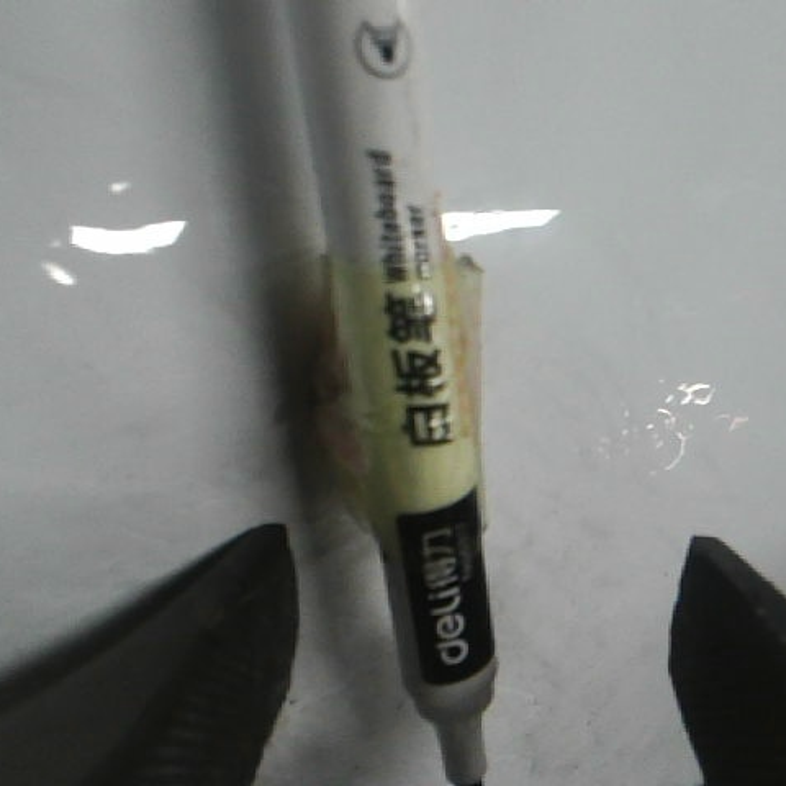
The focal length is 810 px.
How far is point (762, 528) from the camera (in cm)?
20.9
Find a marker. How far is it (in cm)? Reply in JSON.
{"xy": [397, 302], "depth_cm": 9.5}
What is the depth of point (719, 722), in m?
0.098
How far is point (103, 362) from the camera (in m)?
0.101
